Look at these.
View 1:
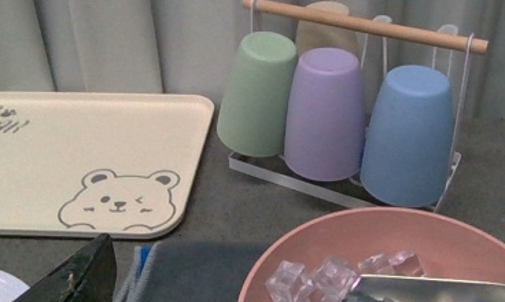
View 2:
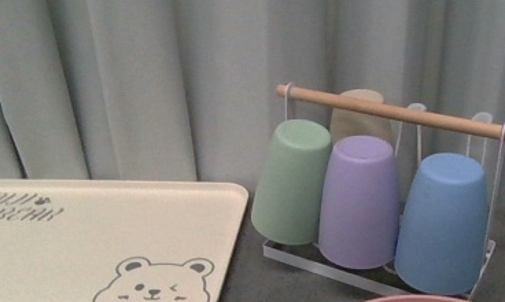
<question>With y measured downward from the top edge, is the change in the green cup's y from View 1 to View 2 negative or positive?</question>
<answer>positive</answer>
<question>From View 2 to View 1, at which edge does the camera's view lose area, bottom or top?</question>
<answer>top</answer>
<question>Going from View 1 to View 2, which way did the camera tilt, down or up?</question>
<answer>up</answer>
